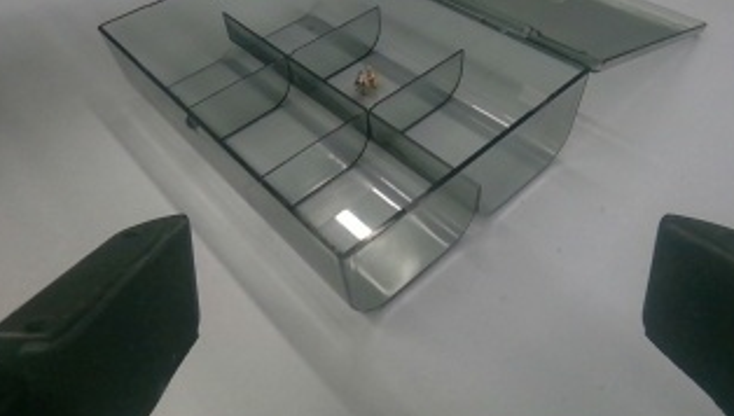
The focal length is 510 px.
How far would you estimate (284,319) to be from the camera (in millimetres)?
182

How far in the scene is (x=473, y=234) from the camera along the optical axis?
199 mm

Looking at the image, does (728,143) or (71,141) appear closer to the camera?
(728,143)

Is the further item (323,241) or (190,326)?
(323,241)

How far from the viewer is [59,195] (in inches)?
9.03

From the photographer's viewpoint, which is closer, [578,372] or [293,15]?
[578,372]

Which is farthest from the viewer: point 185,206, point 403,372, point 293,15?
point 293,15

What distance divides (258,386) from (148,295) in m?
0.104

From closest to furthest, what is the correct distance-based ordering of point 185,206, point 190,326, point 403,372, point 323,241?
point 190,326, point 323,241, point 403,372, point 185,206

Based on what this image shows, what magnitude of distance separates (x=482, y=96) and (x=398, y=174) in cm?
6.2

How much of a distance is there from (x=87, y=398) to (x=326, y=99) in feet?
0.620

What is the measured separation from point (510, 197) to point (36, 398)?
0.183 meters

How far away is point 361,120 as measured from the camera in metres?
0.219

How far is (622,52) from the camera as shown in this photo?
0.263 metres

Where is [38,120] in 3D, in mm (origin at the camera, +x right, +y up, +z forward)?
(-173, 46, 265)

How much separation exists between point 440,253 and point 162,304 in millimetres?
128

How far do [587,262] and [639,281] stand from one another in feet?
0.059

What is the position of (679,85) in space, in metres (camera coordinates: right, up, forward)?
(0.153, 0.060, 0.247)

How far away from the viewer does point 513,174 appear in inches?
7.63

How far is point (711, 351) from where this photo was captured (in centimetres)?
7.7

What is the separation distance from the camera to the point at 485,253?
0.194m

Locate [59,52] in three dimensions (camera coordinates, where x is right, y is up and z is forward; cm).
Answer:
(-18.8, 9.5, 30.7)

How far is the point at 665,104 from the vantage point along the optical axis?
0.239 m
